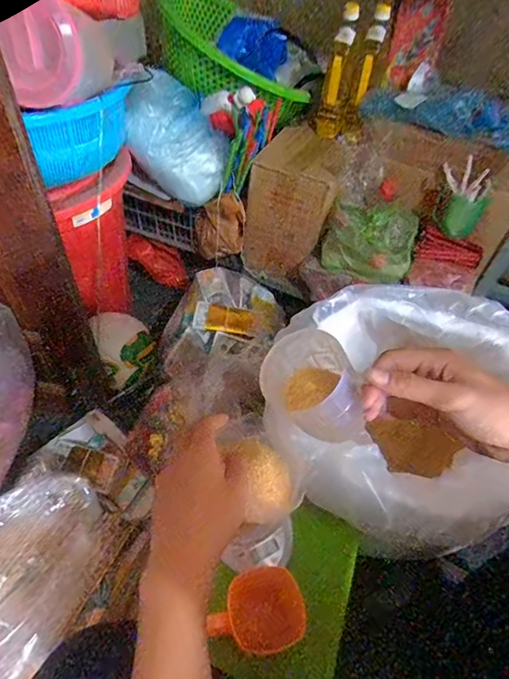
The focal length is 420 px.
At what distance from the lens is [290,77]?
1.203 meters

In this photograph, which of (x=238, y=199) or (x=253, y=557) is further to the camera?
(x=238, y=199)

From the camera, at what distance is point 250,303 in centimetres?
107.0

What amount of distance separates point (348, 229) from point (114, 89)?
1.767 feet

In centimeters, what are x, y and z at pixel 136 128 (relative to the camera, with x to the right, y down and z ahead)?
(-24.8, -44.4, 89.9)

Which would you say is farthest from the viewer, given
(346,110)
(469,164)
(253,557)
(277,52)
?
(277,52)

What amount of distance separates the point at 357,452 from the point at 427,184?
749mm

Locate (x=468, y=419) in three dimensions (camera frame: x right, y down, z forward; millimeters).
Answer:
(171, 64, 340)

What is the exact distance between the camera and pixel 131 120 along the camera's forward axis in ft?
2.920

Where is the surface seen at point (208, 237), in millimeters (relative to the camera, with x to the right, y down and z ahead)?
(-120, -267, 1112)

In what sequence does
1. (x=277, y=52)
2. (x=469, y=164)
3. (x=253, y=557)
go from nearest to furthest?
(x=253, y=557) < (x=469, y=164) < (x=277, y=52)

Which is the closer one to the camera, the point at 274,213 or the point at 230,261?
the point at 274,213

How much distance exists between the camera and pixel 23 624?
58.7cm

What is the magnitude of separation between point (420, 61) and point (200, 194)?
1.858 ft

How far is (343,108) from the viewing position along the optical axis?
101.1cm

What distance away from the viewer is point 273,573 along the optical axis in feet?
1.639

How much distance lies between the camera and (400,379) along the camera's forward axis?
35.3cm

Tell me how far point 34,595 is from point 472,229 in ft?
3.679

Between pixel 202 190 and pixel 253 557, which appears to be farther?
pixel 202 190

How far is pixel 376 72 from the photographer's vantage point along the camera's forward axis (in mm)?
942

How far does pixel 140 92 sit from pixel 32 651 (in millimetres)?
984

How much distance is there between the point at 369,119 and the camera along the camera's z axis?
998 mm

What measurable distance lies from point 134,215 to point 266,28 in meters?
0.602
